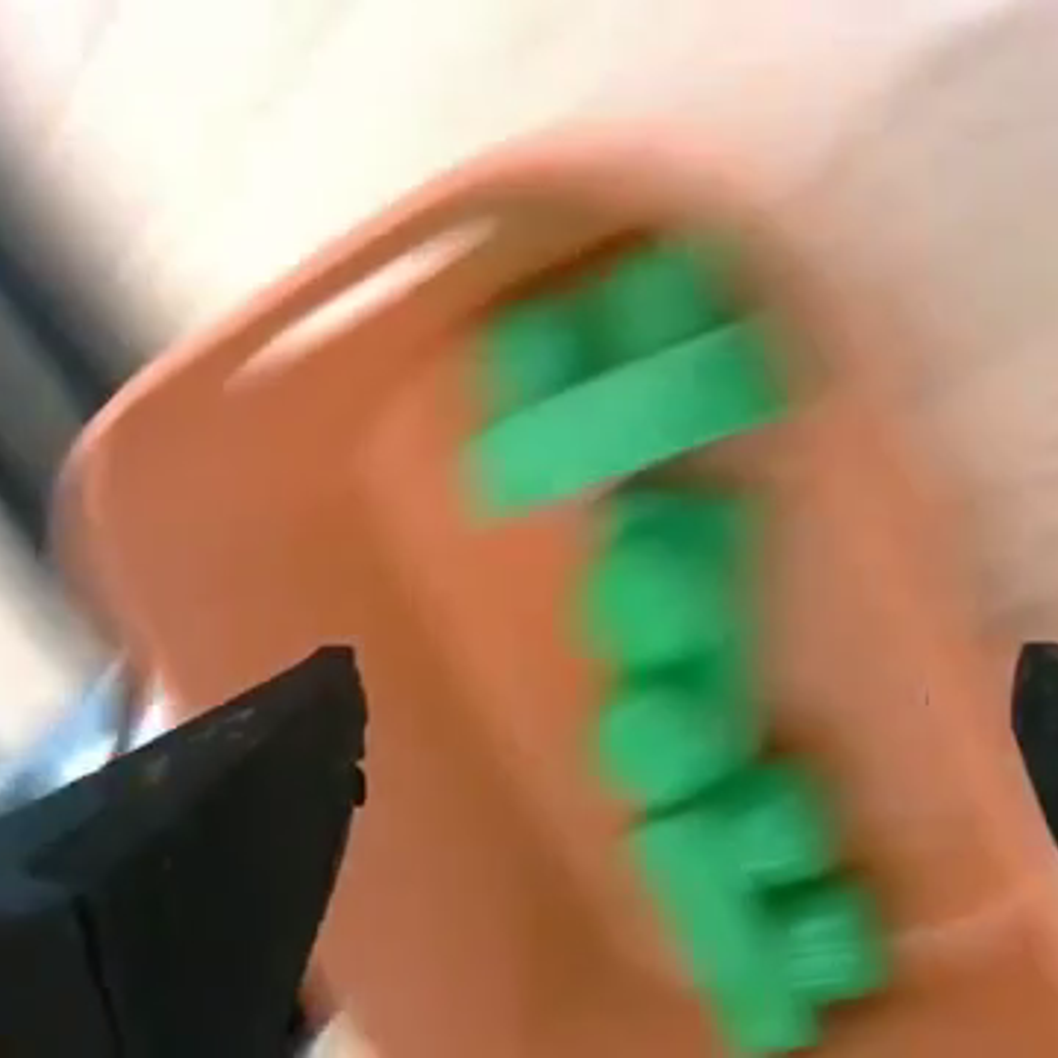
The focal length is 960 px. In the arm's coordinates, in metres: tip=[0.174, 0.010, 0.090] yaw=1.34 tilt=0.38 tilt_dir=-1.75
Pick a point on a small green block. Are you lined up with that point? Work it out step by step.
Small green block: at (824, 915)
Spot straight below the gripper: (840, 462)
Error right in the picture: about 0.008 m
Error up in the picture: about -0.097 m
Picture right, in the arm's axes = (cos(yaw), sin(yaw)) = (cos(1.34), sin(1.34)) = (0.229, 0.973)
Picture up, in the arm's axes = (-sin(yaw), cos(yaw)) = (-0.973, 0.229)
Move = error right * picture right + error up * picture up = 0.008 * (0.229, 0.973) + (-0.097) * (-0.973, 0.229) = (0.096, -0.014) m
New position = tip + move = (0.174, 0.010) + (0.096, -0.014) = (0.270, -0.004) m
Length of the move = sqrt(0.096^2 + (-0.014)^2) = 0.097 m
Lined up (within 0.02 m)? 0.097 >= 0.02, so no
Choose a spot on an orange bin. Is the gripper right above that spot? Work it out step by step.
Orange bin: at (277, 533)
Spot straight below the gripper: (840, 462)
Error right in the picture: about -0.116 m
Error up in the picture: about -0.017 m
Picture right, in the arm's axes = (cos(yaw), sin(yaw)) = (cos(1.34), sin(1.34)) = (0.229, 0.973)
Picture up, in the arm's axes = (-sin(yaw), cos(yaw)) = (-0.973, 0.229)
Move = error right * picture right + error up * picture up = -0.116 * (0.229, 0.973) + (-0.017) * (-0.973, 0.229) = (-0.010, -0.117) m
New position = tip + move = (0.174, 0.010) + (-0.010, -0.117) = (0.164, -0.107) m
Length of the move = sqrt((-0.010)^2 + (-0.117)^2) = 0.117 m
Lined up (within 0.02 m)? 0.117 >= 0.02, so no
